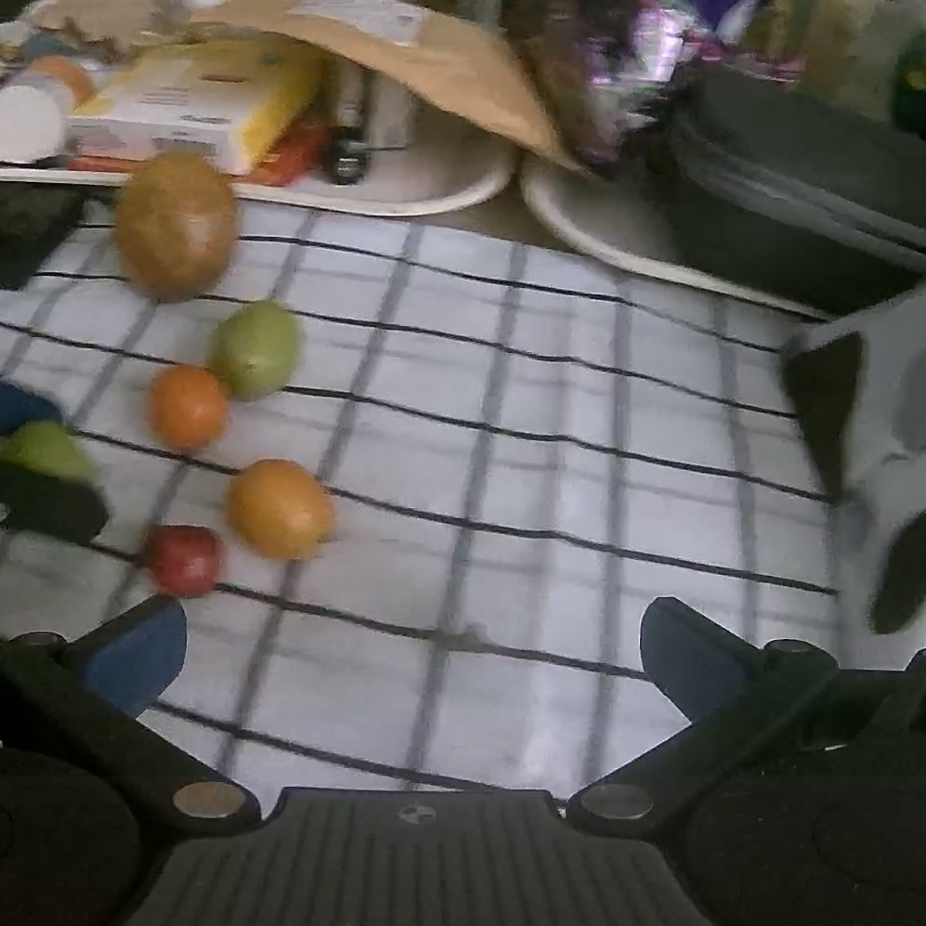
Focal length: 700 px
Would the NumPy slice img[:, img.shape[1] // 2:] include the green fruit @ x=256, y=346?
no
In the picture, is moving to the orange @ x=282, y=510 from the centre a move away from or towards the right edge?
away from
If you cropped rows off the top of the photo one at a time, which of the orange @ x=282, y=510 or the green fruit @ x=256, y=346 would disappear first?
the green fruit
